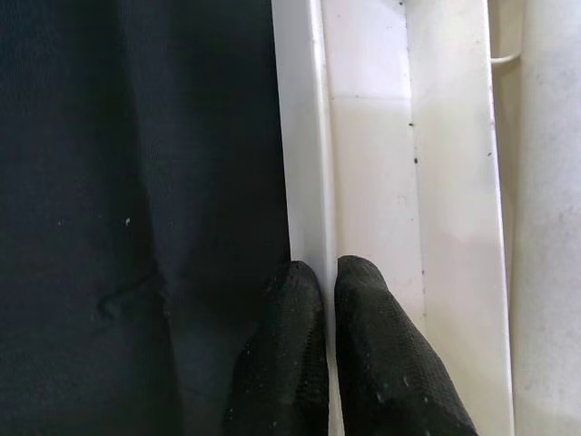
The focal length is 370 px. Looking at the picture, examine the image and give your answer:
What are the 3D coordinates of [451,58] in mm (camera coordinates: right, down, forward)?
(75, -71, 165)

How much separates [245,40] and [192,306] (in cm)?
9.9

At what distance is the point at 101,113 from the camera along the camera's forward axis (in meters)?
0.118

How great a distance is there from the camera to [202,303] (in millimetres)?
132

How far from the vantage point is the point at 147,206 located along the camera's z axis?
124 mm

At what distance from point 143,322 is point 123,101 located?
0.075m

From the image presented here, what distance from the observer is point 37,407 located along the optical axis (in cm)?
11.3

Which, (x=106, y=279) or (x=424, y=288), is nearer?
(x=106, y=279)

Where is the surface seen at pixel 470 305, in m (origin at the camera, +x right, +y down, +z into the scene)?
(0.076, 0.038, 0.150)

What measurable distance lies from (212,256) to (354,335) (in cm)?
7.4

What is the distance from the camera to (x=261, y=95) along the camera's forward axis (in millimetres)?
136

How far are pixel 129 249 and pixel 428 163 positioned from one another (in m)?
0.134

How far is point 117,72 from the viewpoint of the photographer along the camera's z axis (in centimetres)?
12.0

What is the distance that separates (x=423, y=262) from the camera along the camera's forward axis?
168 millimetres

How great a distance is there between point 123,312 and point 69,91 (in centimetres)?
7.2

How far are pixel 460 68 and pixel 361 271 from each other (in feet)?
0.420

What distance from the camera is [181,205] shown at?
0.421ft

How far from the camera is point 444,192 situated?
0.548 feet

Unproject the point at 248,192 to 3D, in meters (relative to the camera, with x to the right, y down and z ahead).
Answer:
(-0.015, -0.008, 0.136)

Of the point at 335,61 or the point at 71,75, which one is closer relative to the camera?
the point at 71,75
